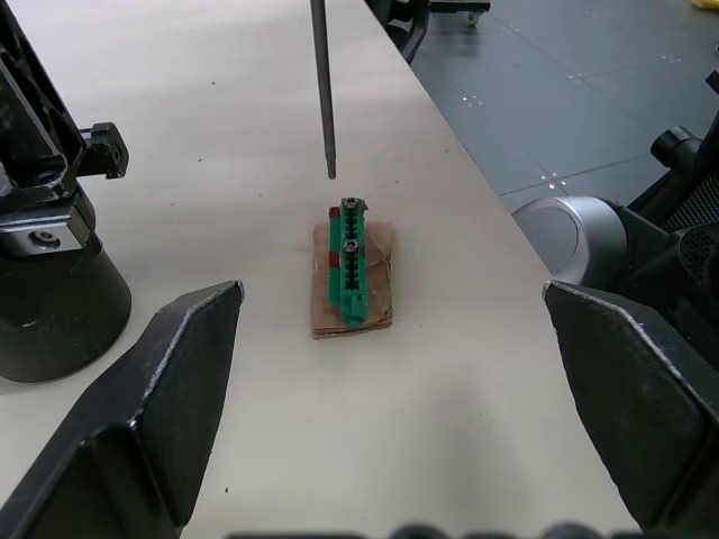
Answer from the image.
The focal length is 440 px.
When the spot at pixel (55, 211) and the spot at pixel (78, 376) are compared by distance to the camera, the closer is the spot at pixel (55, 211).
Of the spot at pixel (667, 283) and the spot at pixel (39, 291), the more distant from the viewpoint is the spot at pixel (667, 283).
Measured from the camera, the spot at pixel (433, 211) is 18 cm away.
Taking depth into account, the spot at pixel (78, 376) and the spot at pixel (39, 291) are 4 cm apart.
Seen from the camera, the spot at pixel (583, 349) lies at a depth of 8 cm.
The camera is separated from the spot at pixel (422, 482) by 12 cm.
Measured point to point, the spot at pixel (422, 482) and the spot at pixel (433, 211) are 10 cm apart.
